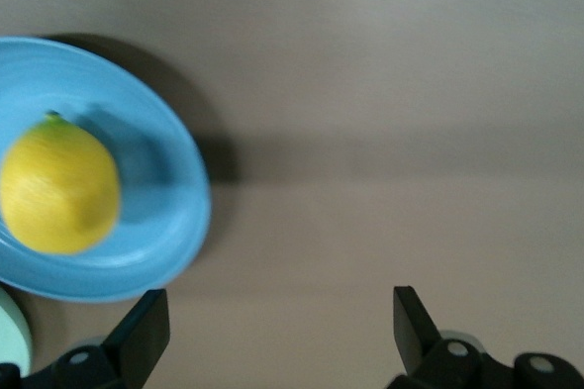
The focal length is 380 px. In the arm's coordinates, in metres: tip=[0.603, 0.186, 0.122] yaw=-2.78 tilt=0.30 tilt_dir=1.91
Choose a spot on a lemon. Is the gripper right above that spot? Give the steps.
Lemon: pixel (57, 176)
Spot straight below the gripper: (291, 164)
Offset right in the image ≈ -0.130 m
Offset up in the image ≈ 0.023 m, after correcting for the viewing angle (in raw pixels, the point is below the landing spot)
Image right, in the arm's axes = (cos(yaw), sin(yaw)) = (cos(-2.78), sin(-2.78)) = (-0.935, -0.354)
Image up, in the arm's axes = (-sin(yaw), cos(yaw)) = (0.354, -0.935)
Move = offset right * image right + offset up * image up = -0.130 * (-0.935, -0.354) + 0.023 * (0.354, -0.935) = (0.130, 0.025) m
Target = tip + move = (0.603, 0.186) + (0.130, 0.025) = (0.733, 0.211) m
Length of the move = sqrt(0.130^2 + 0.025^2) = 0.132 m
Lined up (within 0.02 m)? 0.132 >= 0.02, so no
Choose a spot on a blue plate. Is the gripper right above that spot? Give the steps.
Blue plate: pixel (38, 76)
Spot straight below the gripper: (291, 164)
Offset right in the image ≈ -0.156 m
Offset up in the image ≈ 0.070 m
Image right, in the arm's axes = (cos(yaw), sin(yaw)) = (cos(-2.78), sin(-2.78)) = (-0.935, -0.354)
Image up, in the arm's axes = (-sin(yaw), cos(yaw)) = (0.354, -0.935)
Move = offset right * image right + offset up * image up = -0.156 * (-0.935, -0.354) + 0.070 * (0.354, -0.935) = (0.171, -0.010) m
Target = tip + move = (0.603, 0.186) + (0.171, -0.010) = (0.774, 0.176) m
Length of the move = sqrt(0.171^2 + (-0.010)^2) = 0.171 m
Lined up (within 0.02 m)? 0.171 >= 0.02, so no
